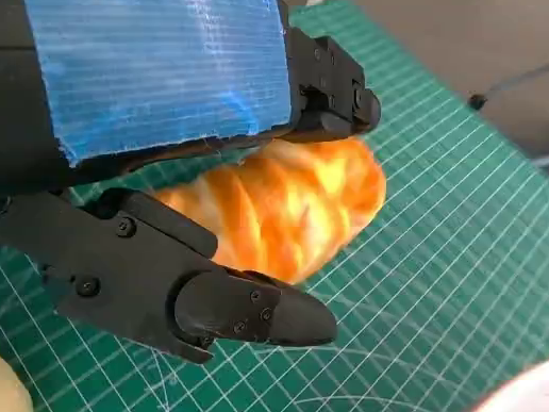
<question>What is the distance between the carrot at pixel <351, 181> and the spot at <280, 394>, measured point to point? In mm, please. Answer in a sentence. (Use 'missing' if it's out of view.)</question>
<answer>missing</answer>
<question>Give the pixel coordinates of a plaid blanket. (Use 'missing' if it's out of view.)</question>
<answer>missing</answer>
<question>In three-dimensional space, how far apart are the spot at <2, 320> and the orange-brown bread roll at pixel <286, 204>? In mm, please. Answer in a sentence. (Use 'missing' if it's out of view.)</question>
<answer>They're about 115 mm apart.</answer>
